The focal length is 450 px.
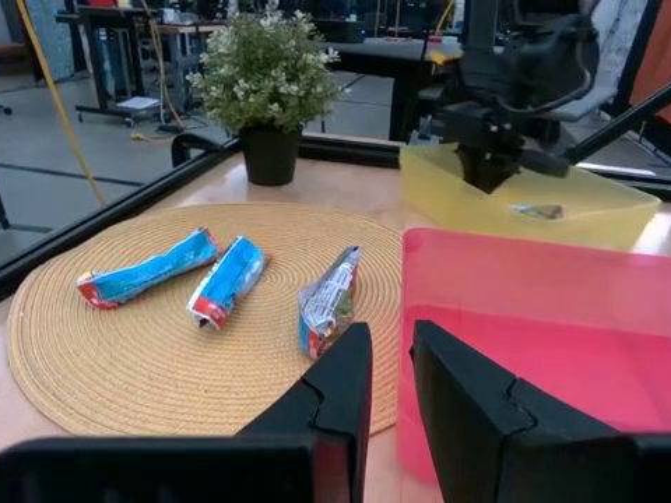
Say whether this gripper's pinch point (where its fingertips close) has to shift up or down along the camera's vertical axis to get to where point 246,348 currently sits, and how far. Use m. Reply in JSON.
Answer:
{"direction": "down", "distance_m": 0.049}

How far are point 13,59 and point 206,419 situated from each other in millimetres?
5582

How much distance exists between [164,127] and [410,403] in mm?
3845

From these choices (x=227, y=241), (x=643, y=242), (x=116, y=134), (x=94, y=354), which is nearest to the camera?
(x=94, y=354)

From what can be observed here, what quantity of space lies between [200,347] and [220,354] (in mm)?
17

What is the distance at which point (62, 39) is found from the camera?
13.846ft

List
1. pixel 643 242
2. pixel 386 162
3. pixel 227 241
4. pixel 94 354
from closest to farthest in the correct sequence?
pixel 94 354 < pixel 227 241 < pixel 643 242 < pixel 386 162

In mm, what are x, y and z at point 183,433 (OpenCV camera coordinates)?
(-86, 103, 256)

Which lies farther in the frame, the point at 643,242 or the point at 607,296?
the point at 643,242

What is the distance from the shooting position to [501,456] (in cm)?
6.0

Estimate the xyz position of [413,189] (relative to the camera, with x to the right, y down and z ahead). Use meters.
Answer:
(0.099, -0.079, 0.575)

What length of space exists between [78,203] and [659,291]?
2681mm

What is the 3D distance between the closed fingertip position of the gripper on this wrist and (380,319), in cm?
25.7

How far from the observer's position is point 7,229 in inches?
83.86

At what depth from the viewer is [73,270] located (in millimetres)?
400

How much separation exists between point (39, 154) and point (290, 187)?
319.4 cm

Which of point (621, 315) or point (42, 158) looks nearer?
point (621, 315)

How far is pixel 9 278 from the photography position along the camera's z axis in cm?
37.2

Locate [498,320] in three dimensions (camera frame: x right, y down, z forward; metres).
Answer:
(0.135, 0.057, 0.370)

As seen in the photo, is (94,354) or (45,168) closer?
(94,354)

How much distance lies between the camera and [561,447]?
4.6 centimetres

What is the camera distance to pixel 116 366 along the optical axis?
299 millimetres

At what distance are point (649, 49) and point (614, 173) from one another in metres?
4.00

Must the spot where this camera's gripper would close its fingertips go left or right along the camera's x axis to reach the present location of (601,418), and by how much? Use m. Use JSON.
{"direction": "right", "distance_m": 0.157}

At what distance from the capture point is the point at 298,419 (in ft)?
0.20

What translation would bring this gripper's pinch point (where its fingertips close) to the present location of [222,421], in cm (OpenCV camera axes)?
(-7.9, 8.0, 15.6)

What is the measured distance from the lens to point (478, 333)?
13.89 inches
